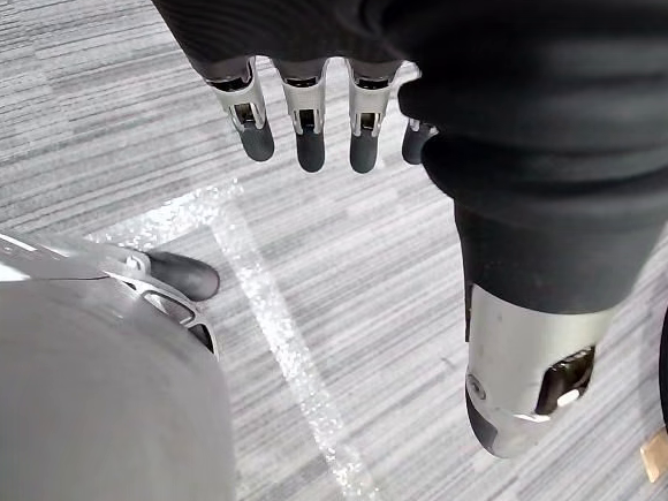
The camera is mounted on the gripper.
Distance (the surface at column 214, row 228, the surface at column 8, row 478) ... 44.6 cm.
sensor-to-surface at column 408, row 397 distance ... 61.8 cm.
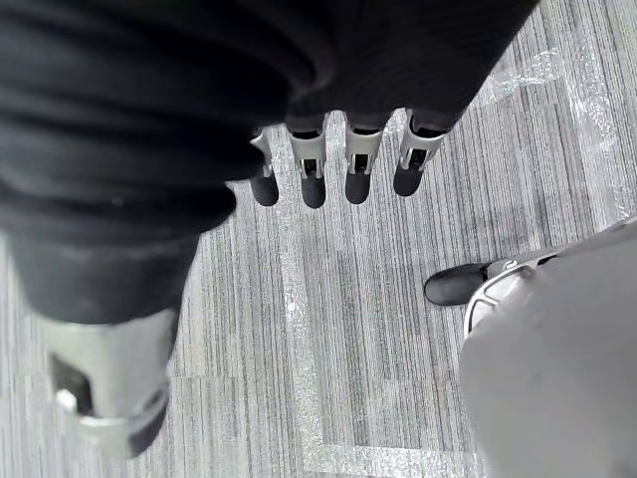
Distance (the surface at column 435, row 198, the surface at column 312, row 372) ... 41.9 cm.
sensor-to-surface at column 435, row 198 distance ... 56.2 cm.
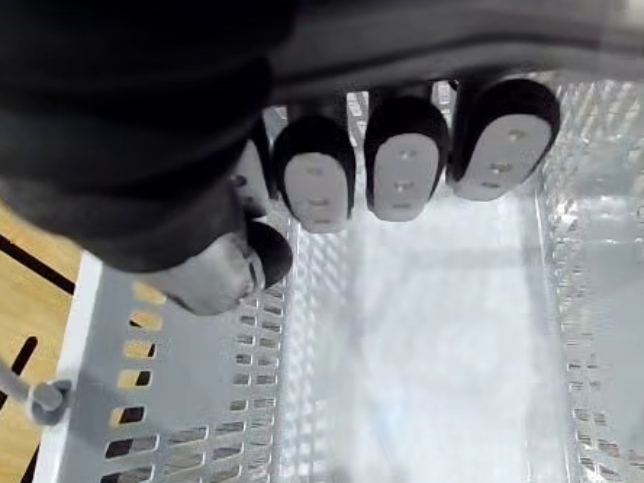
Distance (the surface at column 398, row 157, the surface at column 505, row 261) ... 30.5 cm.
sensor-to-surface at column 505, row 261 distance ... 36.1 cm.
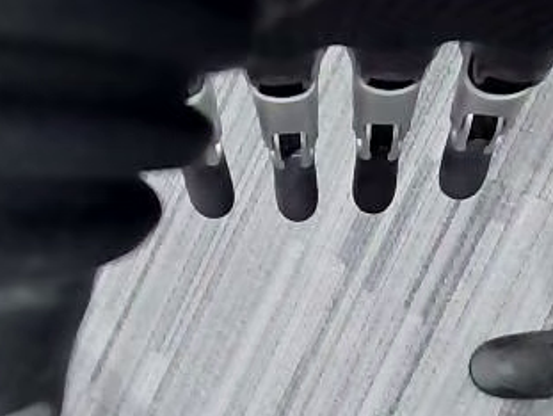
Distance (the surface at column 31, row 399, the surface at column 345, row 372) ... 57.7 cm.
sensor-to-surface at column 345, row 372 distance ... 60.3 cm.
